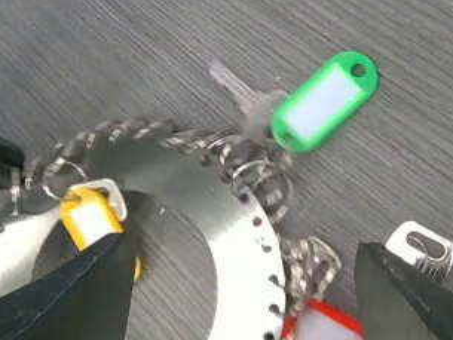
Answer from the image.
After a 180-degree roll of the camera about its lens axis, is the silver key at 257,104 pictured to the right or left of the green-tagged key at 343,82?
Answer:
Right.
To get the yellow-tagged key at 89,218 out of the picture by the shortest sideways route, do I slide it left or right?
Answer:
Left.
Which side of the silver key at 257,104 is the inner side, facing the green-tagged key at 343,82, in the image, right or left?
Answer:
Right.
